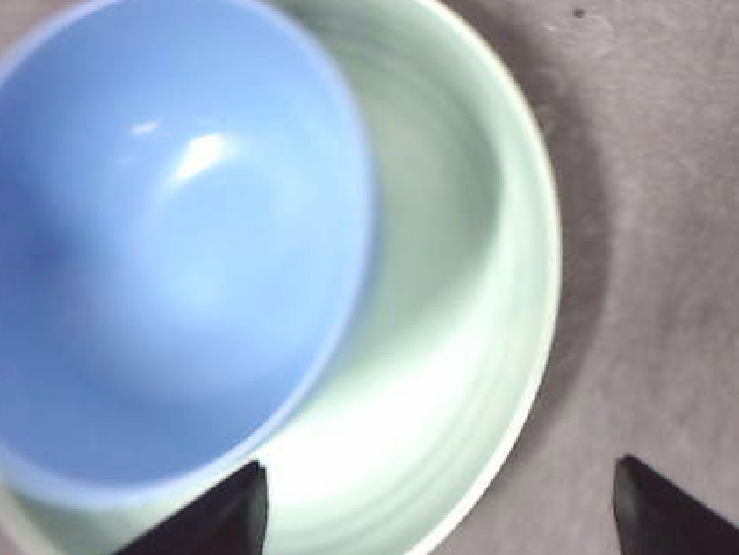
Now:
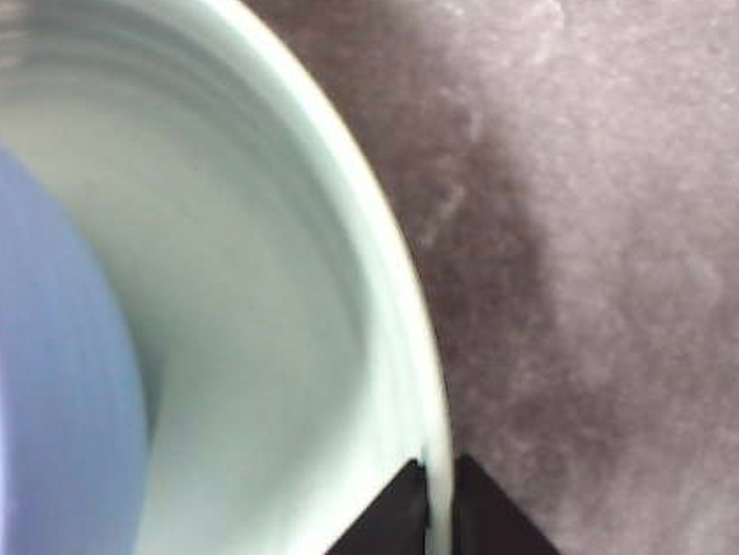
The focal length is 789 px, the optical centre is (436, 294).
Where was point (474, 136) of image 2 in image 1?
[560, 95]
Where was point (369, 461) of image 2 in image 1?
[496, 271]
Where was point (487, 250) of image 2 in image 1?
[566, 157]
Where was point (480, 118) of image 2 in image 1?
[563, 85]
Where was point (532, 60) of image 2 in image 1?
[594, 54]
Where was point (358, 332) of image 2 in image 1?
[491, 199]
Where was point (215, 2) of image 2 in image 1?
[430, 9]
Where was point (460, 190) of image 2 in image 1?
[551, 124]
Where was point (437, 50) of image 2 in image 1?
[539, 48]
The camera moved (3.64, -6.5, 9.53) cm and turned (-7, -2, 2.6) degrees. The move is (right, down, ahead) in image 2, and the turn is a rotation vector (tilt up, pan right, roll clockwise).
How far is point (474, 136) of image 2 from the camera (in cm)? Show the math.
Match in image 1: (560, 95)
Lens distortion: small
Without the rotation = (560, 95) rotated by (7, 2, -2.6) degrees = (582, -19)
Parallax in y = -19 − 136 = -155 px
Pixels from centre = -19 − 294 = -313 px
Depth = (focal length × move down − pixels from centre × move ahead) ÷ parallax = (789 × (-6.5) − (-313) × 9.53) ÷ (-155) = (-5128.5 − (-2982.89)) ÷ (-155) = -2145.61 ÷ (-155) = 13.8 cm
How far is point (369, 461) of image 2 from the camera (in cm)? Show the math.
Match in image 1: (496, 271)
Lens distortion: small
Without the rotation = (496, 271) rotated by (7, 2, -2.6) degrees = (521, 170)
Parallax in y = 170 − 461 = -291 px
Pixels from centre = 170 − 294 = -124 px
Depth = (focal length × move down − pixels from centre × move ahead) ÷ parallax = (789 × (-6.5) − (-124) × 9.53) ÷ (-291) = (-5128.5 − (-1181.72)) ÷ (-291) = -3946.78 ÷ (-291) = 13.6 cm
